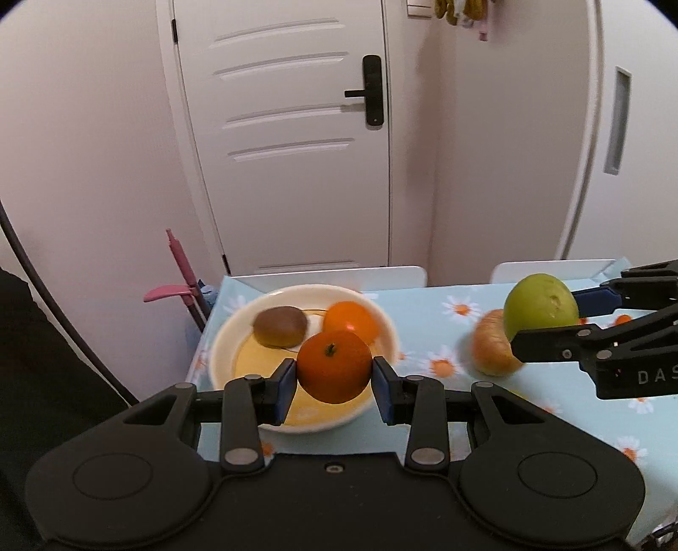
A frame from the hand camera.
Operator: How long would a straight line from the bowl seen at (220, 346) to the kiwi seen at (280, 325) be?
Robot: It comes to 72 millimetres.
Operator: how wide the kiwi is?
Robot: It measures about 66 millimetres.
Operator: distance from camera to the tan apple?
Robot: About 280 millimetres.
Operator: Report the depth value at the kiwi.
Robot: It's about 345 millimetres away.
